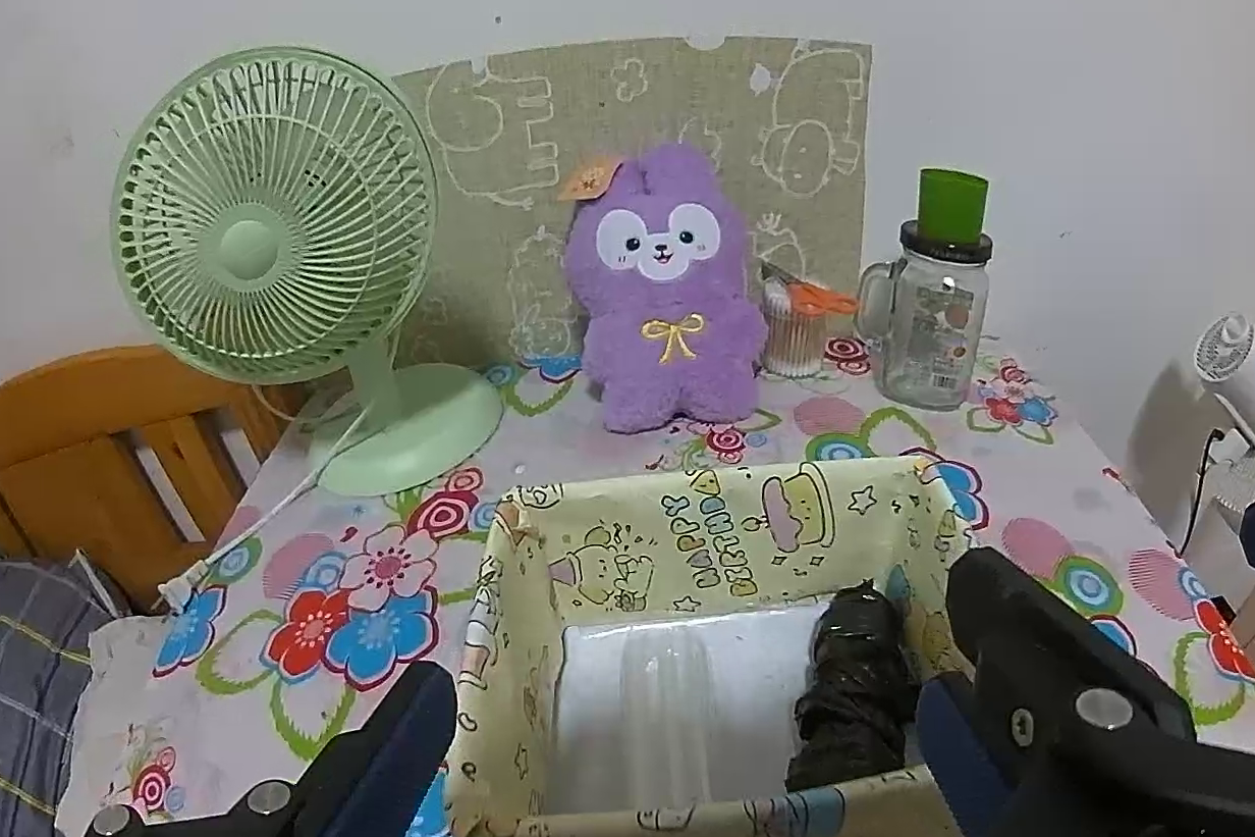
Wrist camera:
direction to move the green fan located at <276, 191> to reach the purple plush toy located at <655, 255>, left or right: right
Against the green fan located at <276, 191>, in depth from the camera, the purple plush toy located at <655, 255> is farther.
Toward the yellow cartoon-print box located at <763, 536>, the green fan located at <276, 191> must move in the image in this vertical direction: down.
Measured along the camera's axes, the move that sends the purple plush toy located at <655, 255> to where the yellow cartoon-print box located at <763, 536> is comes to 2.2 inches right, 7.6 inches down and 5.6 inches back.
